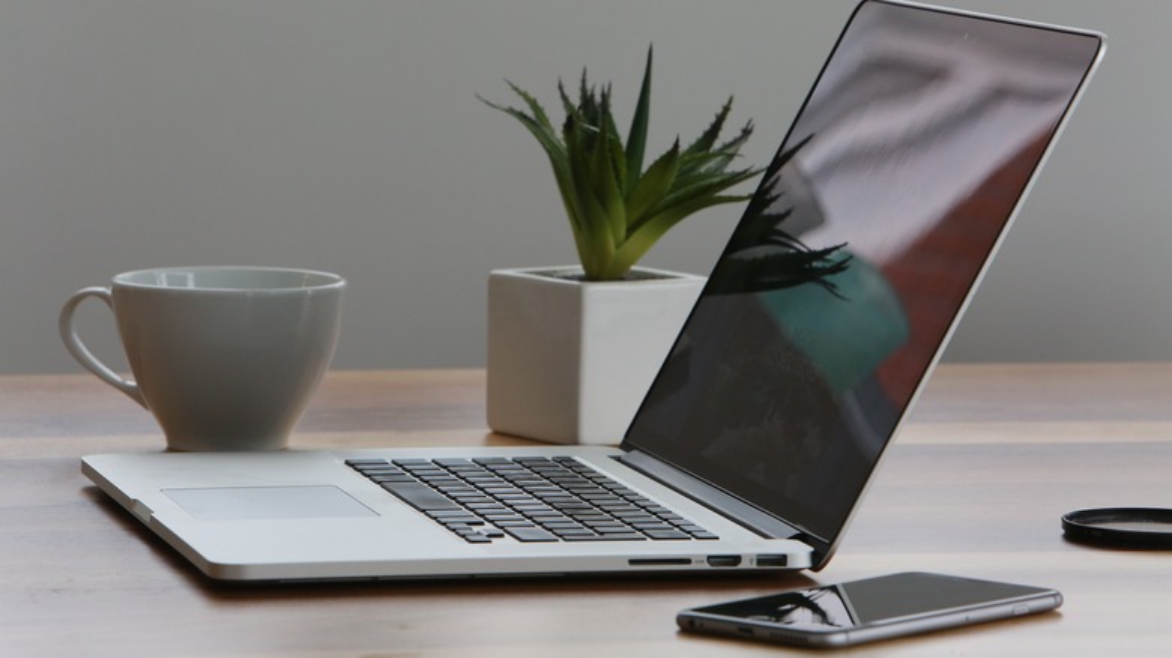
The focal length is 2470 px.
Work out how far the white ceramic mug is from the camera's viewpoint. 43 in
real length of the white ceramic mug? 5 in
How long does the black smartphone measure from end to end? 5 in
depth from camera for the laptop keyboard 38 in
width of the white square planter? 4 in
